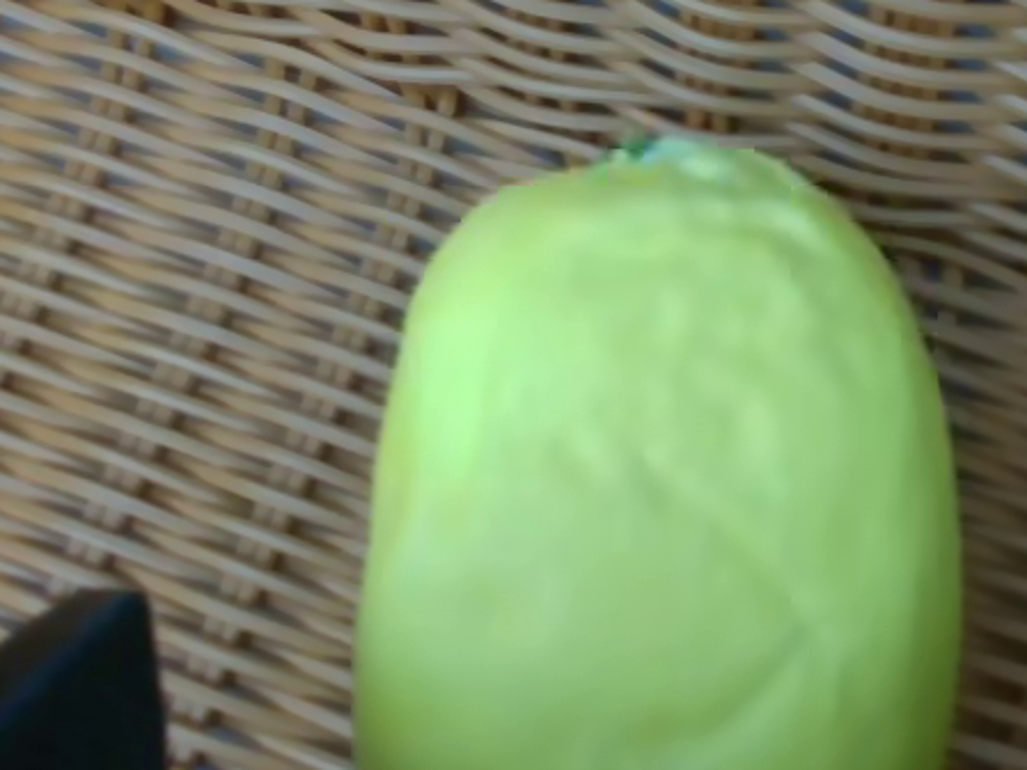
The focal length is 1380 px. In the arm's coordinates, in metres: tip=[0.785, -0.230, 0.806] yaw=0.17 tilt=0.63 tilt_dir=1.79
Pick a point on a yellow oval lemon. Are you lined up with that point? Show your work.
Yellow oval lemon: pixel (663, 528)
Going straight down, the gripper lands at: (696, 658)
Offset right in the picture ≈ -0.002 m
Offset up in the picture ≈ 0.012 m
Picture right, in the arm's axes = (cos(yaw), sin(yaw)) = (cos(0.17), sin(0.17)) = (0.986, 0.169)
Picture up, in the arm's axes = (-sin(yaw), cos(yaw)) = (-0.169, 0.986)
Move = offset right × picture right + offset up × picture up = -0.002 × (0.986, 0.169) + 0.012 × (-0.169, 0.986) = (-0.004, 0.011) m
Goal = tip + move = (0.785, -0.230) + (-0.004, 0.011) = (0.781, -0.219) m
Distance to move = √((-0.004)² + 0.011²) = 0.012 m
Lined up (within 0.02 m)? 0.012 < 0.02, so yes
